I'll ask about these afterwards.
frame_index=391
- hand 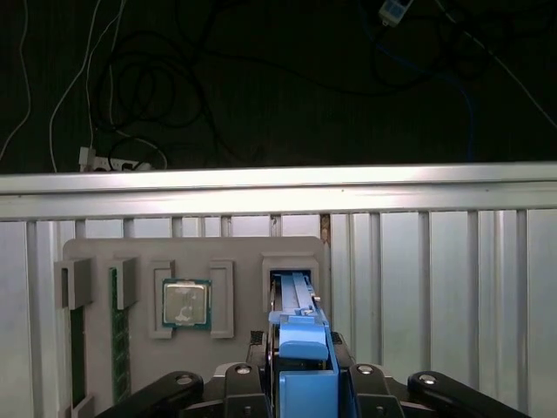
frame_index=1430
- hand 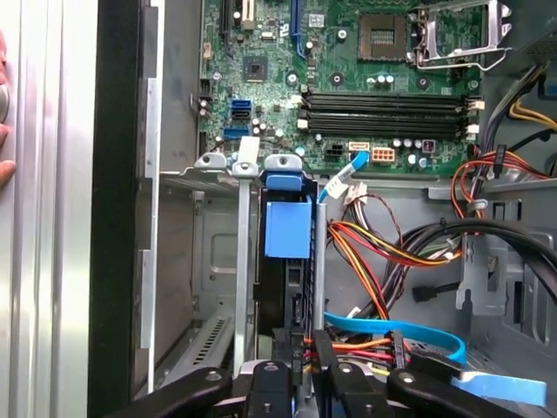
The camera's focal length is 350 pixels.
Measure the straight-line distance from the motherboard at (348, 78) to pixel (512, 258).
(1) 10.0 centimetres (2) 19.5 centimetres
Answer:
(2)
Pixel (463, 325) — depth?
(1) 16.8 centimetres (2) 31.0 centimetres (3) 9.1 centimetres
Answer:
(2)
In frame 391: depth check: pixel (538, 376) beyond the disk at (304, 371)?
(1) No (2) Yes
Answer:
(2)
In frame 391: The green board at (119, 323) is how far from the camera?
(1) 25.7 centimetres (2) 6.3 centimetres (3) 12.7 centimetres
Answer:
(1)
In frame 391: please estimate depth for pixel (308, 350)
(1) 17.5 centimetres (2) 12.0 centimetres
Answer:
(2)
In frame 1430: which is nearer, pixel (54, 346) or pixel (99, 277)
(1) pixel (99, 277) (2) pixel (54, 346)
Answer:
(1)
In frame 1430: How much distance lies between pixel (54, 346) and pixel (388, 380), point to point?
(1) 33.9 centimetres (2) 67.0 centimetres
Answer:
(1)
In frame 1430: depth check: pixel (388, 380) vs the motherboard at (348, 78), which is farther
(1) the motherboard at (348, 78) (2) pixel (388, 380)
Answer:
(1)
